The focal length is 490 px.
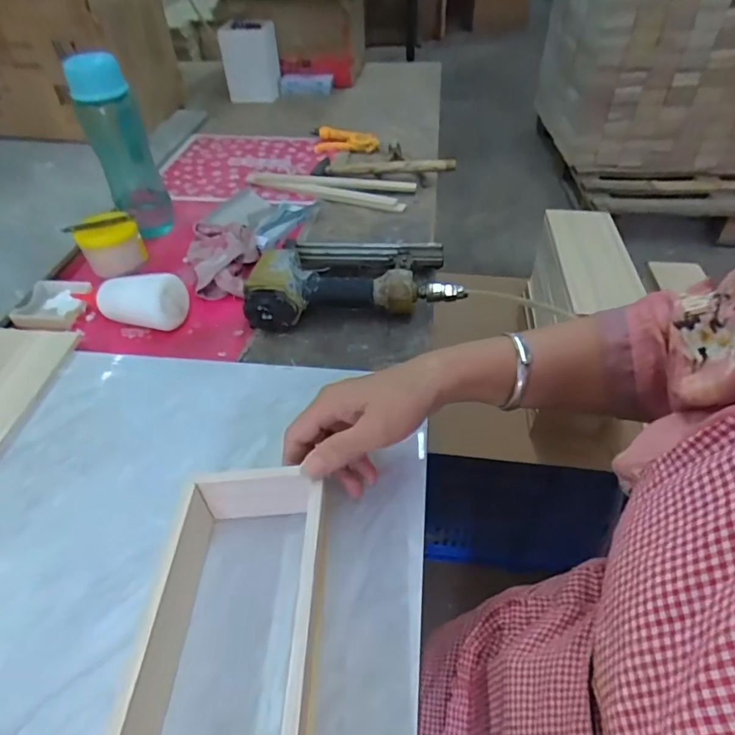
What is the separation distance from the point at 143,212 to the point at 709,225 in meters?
2.07

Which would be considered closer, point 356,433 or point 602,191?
point 356,433

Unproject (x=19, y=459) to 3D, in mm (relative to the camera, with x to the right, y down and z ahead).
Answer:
(-318, 84, 448)

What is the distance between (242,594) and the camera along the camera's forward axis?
1.148ft

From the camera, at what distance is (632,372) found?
1.164 feet

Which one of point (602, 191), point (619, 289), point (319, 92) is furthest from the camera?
point (602, 191)

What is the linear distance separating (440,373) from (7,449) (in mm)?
409

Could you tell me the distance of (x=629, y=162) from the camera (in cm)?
205.6

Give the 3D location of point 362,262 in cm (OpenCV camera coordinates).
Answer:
(-0.6, -13.6, 63.5)

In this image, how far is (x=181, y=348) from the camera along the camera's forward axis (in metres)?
0.57

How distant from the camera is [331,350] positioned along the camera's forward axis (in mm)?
551

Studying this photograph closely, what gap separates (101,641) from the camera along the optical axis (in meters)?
0.34

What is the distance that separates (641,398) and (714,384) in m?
0.07

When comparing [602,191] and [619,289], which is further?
[602,191]

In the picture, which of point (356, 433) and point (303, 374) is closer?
point (356, 433)

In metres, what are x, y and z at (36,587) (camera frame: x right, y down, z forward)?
(-0.244, 0.162, 0.361)

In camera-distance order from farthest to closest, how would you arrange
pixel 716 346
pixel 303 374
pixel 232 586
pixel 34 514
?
pixel 303 374 > pixel 34 514 > pixel 232 586 > pixel 716 346

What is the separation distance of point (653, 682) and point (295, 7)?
1412 mm

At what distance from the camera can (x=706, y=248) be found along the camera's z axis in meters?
1.86

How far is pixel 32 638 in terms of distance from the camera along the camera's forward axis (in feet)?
1.10

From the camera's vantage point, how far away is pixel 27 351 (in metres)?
0.56

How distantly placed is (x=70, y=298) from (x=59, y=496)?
12.37 inches

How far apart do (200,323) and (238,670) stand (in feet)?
1.31
